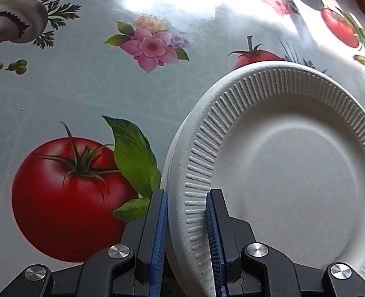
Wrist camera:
Depth estimate for the plate at (x=289, y=168), please. I need it in mm. Leave out the unit.
158
how far away is pixel (x=233, y=264) from the camera in this shot
I need it in mm. Leave out the unit.
76
In the actual world, the plate at (x=289, y=168) is how far from pixel (x=235, y=99) (mm)? Leave out the unit.
54
pixel (x=147, y=278) or pixel (x=65, y=134) nearer to camera
pixel (x=147, y=278)
